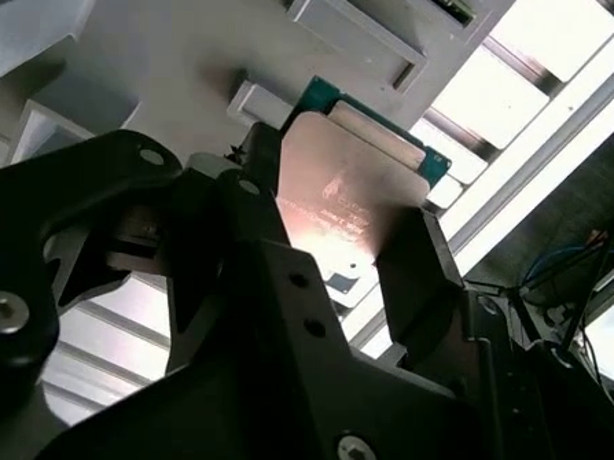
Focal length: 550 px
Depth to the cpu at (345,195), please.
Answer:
Somewhere near 147 mm.
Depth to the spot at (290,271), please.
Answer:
Somewhere near 88 mm.
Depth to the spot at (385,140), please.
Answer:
Somewhere near 141 mm.
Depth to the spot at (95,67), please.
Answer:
Somewhere near 232 mm.
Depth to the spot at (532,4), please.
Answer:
Somewhere near 224 mm.
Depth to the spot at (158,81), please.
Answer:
Somewhere near 235 mm.
